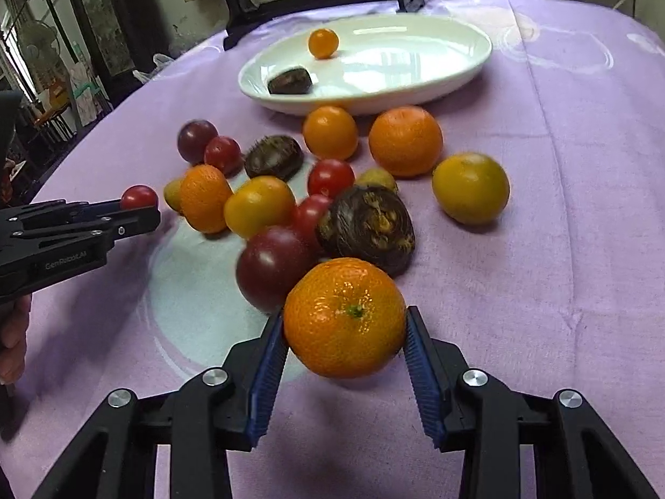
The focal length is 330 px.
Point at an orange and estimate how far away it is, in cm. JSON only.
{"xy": [343, 317], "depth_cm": 10.1}
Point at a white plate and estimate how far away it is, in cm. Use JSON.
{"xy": [397, 60], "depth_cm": 31.8}
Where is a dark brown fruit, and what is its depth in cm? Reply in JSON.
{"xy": [277, 155], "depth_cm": 22.2}
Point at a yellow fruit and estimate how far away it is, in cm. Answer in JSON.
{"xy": [468, 184], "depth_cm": 15.4}
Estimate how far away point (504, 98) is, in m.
0.245
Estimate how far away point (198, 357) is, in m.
0.151
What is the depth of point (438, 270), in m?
0.158
